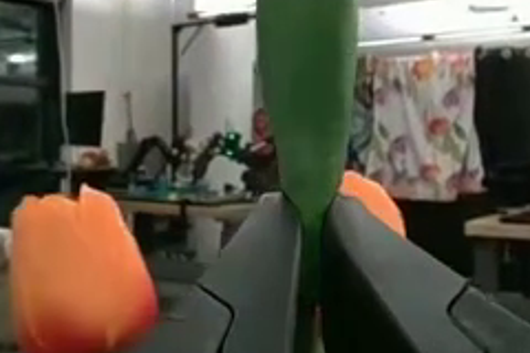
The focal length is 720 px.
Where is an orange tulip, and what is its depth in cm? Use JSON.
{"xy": [82, 283], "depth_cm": 17.0}
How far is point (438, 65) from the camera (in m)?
4.917
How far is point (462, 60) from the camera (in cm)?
484.2
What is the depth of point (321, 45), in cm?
10.0
